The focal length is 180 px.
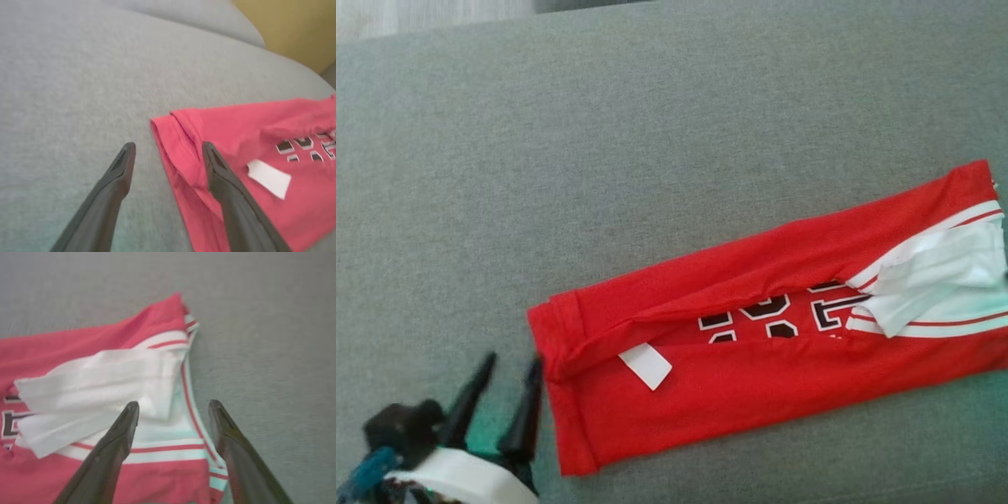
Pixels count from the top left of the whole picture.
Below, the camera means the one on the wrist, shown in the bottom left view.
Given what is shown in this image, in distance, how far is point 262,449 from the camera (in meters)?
0.151

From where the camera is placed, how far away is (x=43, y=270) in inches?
9.48

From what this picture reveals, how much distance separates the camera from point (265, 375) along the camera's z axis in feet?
0.574

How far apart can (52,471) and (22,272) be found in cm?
26.2

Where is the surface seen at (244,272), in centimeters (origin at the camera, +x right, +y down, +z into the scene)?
(9.5, -13.2, 22.5)

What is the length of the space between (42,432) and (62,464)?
0.108ft

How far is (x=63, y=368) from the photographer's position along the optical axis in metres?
0.156

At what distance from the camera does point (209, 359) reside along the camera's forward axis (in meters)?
0.182

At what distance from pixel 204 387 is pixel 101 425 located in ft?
0.332

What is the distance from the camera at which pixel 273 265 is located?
23.1 centimetres

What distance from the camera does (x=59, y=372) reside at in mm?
153

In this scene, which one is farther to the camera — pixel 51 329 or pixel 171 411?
pixel 51 329

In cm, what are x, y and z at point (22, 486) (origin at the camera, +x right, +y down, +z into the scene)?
(-12.8, 9.5, 14.5)

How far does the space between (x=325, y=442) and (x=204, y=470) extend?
11.5 centimetres

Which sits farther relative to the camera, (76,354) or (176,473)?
(76,354)

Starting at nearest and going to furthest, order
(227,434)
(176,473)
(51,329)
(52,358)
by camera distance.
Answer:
(227,434) → (176,473) → (52,358) → (51,329)

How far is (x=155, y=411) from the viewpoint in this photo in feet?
0.480
